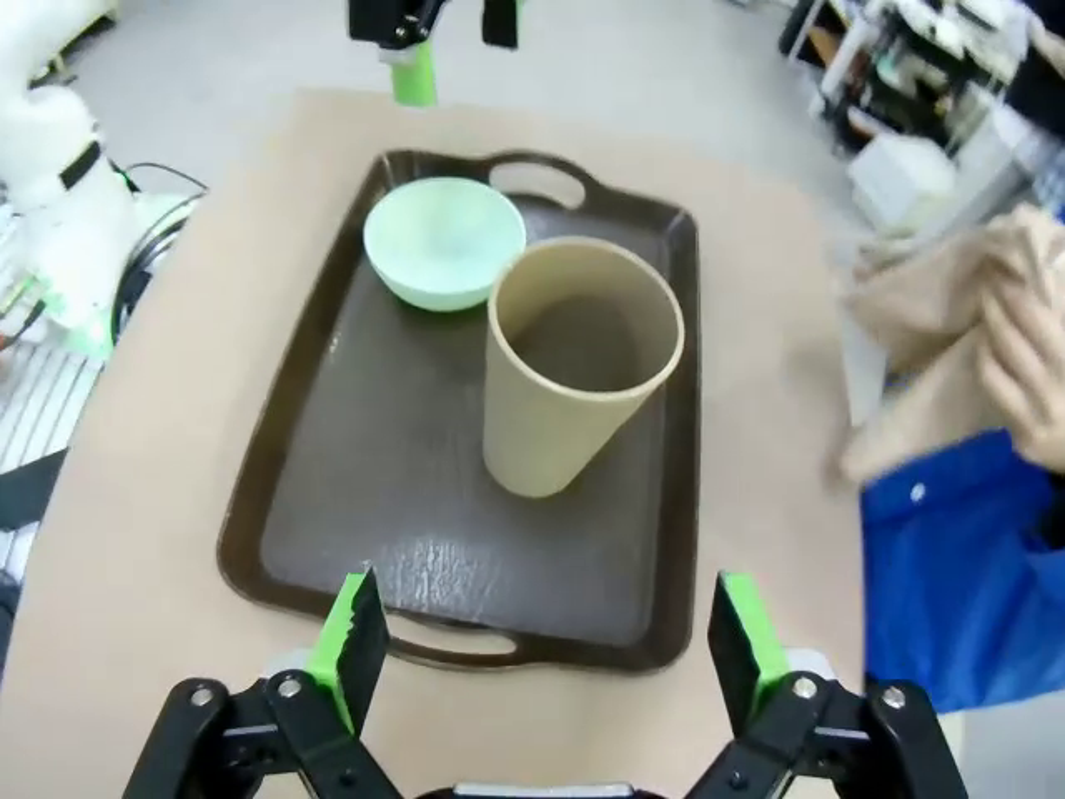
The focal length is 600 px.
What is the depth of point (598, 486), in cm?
39.8
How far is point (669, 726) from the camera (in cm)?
33.5
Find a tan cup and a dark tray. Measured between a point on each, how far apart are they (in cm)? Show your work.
Tan cup: at (586, 323), depth ≈ 32.8 cm
Dark tray: at (363, 473), depth ≈ 37.7 cm
Offset in the image plane ≈ 16.5 cm
Depth offset = 37.7 − 32.8 = 4.9 cm
Straight-line distance = √(offset in the image plane² + depth offset²) = √(16.5² + 4.9²) = 17.2 cm
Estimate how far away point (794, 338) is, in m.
0.494
